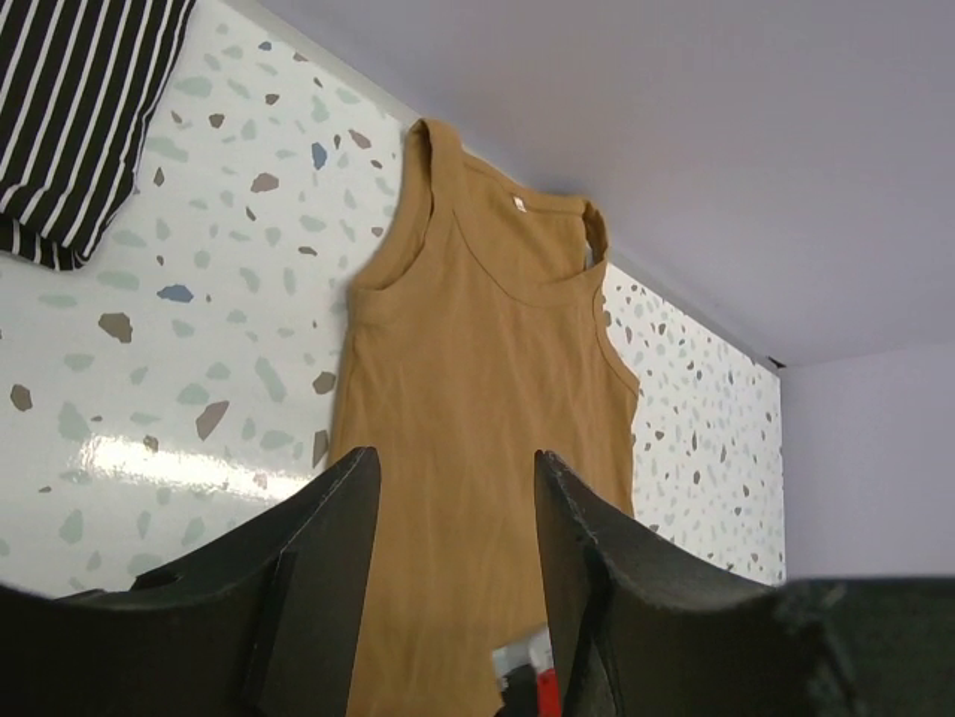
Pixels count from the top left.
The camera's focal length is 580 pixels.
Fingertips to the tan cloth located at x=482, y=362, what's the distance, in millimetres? 364 mm.
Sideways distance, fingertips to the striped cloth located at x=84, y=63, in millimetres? 213 mm left.
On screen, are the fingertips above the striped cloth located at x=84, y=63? No.
